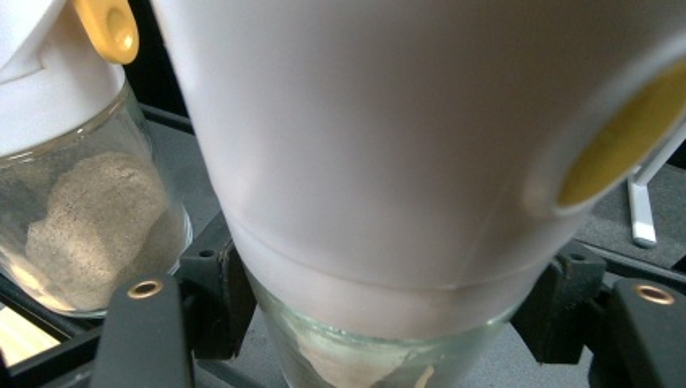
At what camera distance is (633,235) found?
1.414m

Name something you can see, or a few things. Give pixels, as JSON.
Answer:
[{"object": "white lid", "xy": [389, 162]}]

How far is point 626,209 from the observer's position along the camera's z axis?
153.6 cm

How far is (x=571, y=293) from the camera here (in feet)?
0.237

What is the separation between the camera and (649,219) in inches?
57.86

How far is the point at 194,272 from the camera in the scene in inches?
2.86
